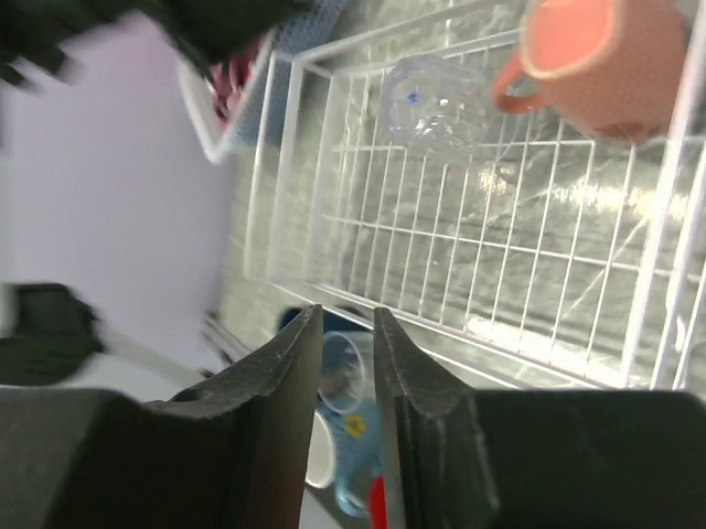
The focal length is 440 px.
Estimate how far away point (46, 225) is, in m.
0.707
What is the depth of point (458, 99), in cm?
30.9
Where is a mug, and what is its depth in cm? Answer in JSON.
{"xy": [601, 60], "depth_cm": 21.3}
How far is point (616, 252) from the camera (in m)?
0.336
